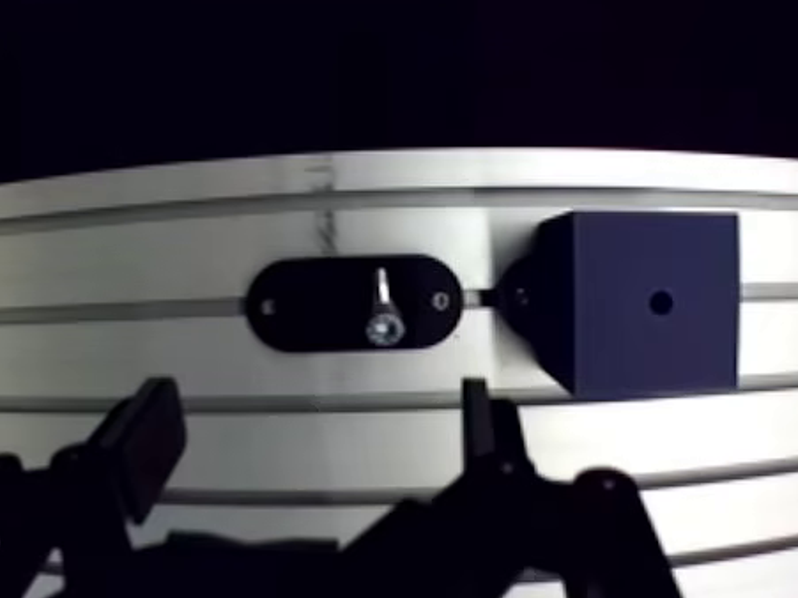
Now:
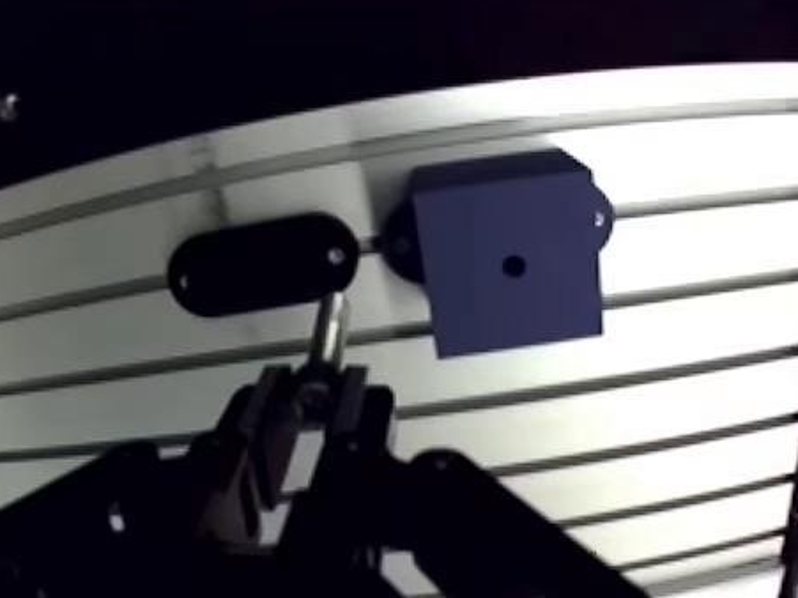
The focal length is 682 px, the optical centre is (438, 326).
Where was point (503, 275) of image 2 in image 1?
[649, 310]
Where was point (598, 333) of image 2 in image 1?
[733, 384]
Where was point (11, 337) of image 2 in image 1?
[45, 343]
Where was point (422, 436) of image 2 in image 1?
hidden
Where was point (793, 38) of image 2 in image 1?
out of view
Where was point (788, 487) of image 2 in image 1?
out of view
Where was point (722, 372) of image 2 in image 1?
out of view
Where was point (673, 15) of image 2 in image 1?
hidden
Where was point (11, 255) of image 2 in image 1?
[71, 248]
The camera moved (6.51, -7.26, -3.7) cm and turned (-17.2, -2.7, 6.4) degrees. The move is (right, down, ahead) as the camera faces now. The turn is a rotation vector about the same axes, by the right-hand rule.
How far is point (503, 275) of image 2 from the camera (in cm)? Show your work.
Same point in image 1: (649, 310)
Lens distortion: small
Corrected for the turn = (649, 310) rotated by (17.2, 2.7, -6.4) degrees = (684, 68)
Parallax in y = 68 - 275 = -207 px
Pixels from centre = 68 - 326 = -258 px
Depth = (focal length * move down - pixels from centre * move ahead) / parallax = (682 * (-7.26) - (-258) * (-3.7)) / (-207) = (-4951.32 - 954.6) / (-207) = -5905.92 / (-207) = 28.5 cm
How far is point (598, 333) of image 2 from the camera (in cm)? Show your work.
Same point in image 1: (733, 384)
Lens distortion: too large to triangulate
Depth: about 29.3 cm
